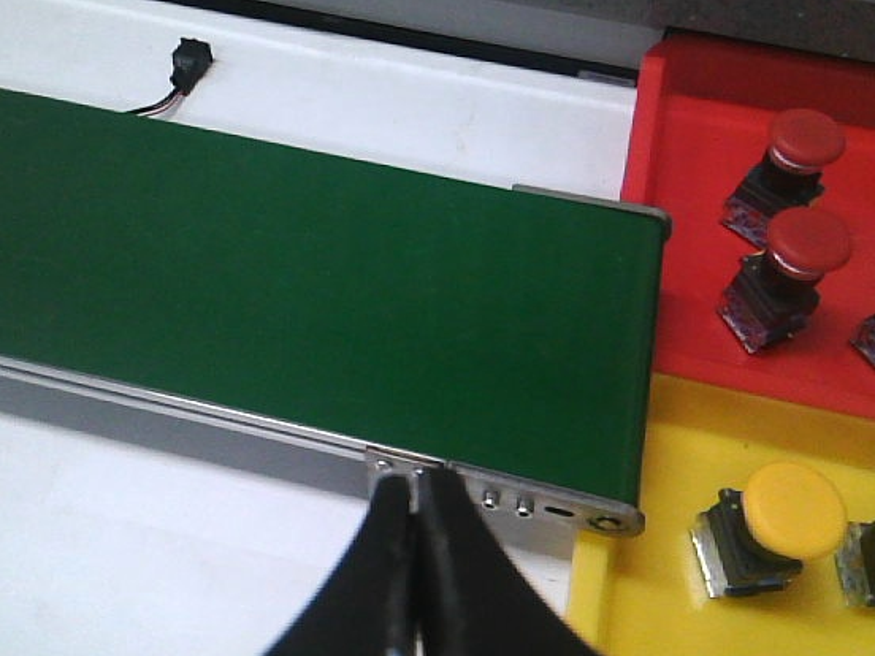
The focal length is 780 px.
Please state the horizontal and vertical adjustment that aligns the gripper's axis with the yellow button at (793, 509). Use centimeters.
13.7 centimetres right, 9.7 centimetres down
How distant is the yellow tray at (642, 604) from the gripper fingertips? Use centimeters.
26.8 centimetres
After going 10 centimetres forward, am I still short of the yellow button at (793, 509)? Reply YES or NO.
YES
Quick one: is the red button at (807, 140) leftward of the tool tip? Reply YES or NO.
NO
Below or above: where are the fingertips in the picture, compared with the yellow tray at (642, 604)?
above
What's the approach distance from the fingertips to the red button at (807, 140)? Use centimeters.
30.6 centimetres
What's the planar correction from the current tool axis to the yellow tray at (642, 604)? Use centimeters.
9.7 centimetres right, 16.8 centimetres down
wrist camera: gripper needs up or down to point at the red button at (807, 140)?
up
